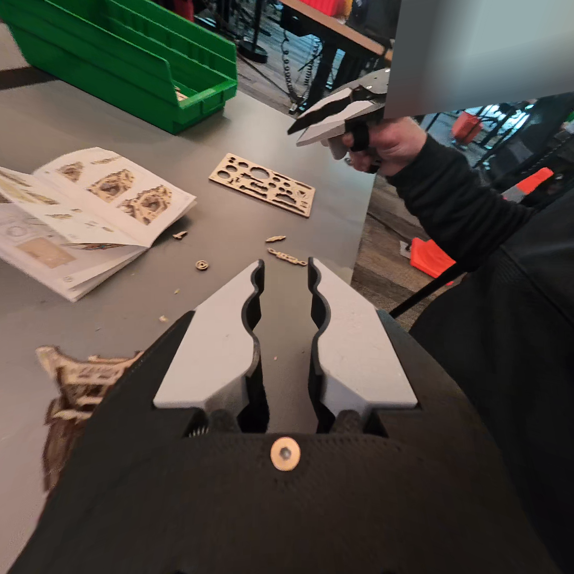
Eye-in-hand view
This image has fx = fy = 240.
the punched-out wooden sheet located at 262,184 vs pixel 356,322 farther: The punched-out wooden sheet located at 262,184
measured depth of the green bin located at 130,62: 33.8 cm
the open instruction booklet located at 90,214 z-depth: 26.7 cm
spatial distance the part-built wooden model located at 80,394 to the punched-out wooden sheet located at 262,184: 35.7 cm
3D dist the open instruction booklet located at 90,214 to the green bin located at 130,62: 24.5 cm
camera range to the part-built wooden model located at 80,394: 14.6 cm
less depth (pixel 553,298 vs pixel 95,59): Pixel 553,298
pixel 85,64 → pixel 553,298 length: 62.9 cm
